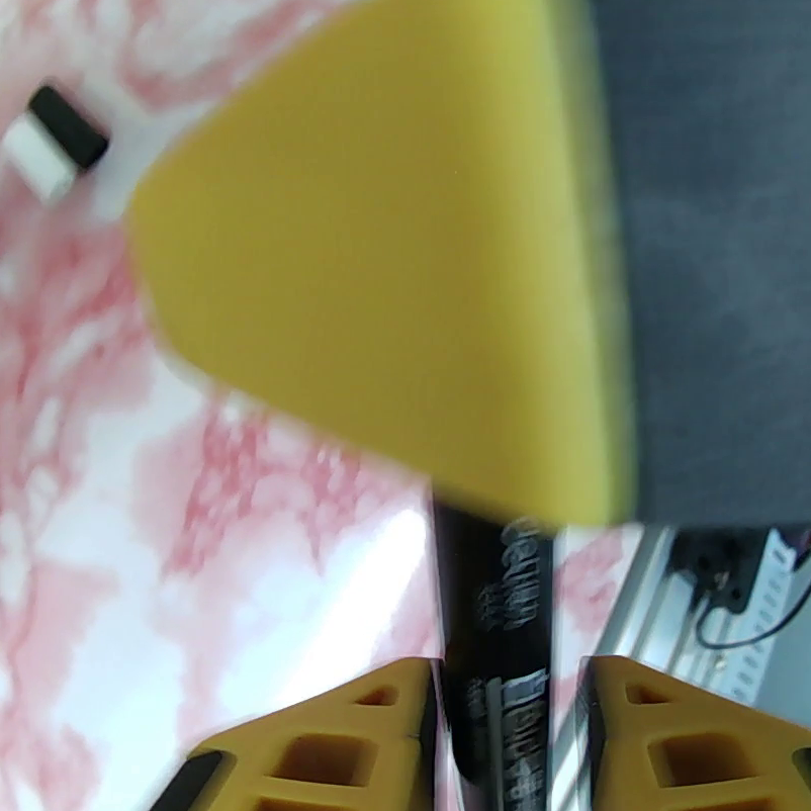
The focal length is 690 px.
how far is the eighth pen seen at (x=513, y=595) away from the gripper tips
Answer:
28mm
